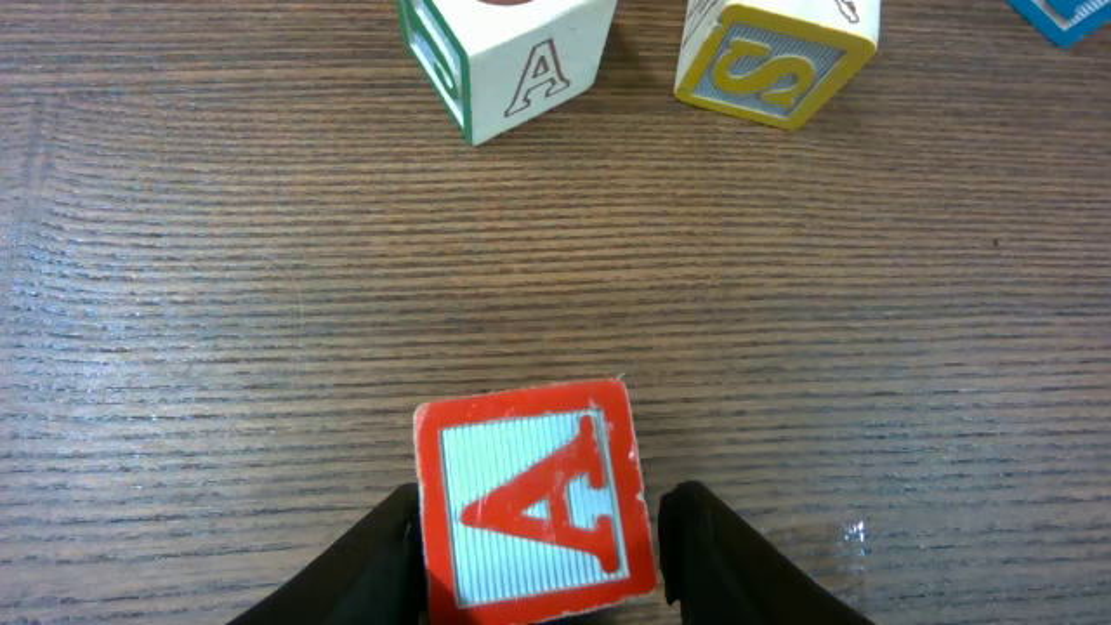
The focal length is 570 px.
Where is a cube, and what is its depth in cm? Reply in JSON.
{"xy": [773, 52], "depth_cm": 10.6}
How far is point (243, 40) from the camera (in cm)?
11.6
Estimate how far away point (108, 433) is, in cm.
9.6
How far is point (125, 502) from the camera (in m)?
0.09
